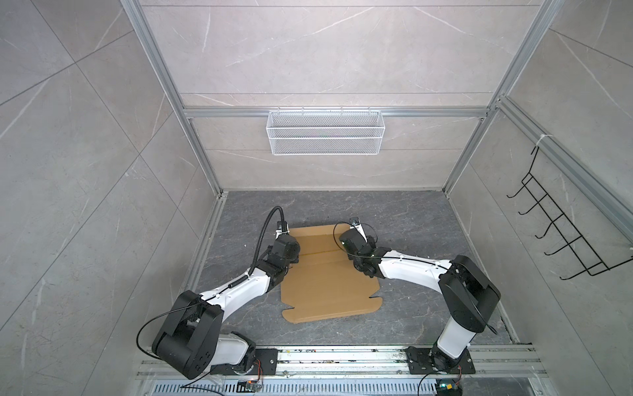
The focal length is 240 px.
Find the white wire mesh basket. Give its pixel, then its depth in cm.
(302, 132), 91.9 cm
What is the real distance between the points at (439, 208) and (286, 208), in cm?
74.2
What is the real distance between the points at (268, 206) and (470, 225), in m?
0.958
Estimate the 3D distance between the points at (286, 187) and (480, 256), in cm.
96.2
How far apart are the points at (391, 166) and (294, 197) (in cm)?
50.1
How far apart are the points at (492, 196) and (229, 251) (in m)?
1.103
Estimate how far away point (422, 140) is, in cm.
106.2
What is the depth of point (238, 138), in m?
1.048
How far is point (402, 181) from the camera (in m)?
1.239
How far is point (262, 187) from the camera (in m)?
1.274
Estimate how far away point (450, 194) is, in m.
1.276
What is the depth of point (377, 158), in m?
1.136
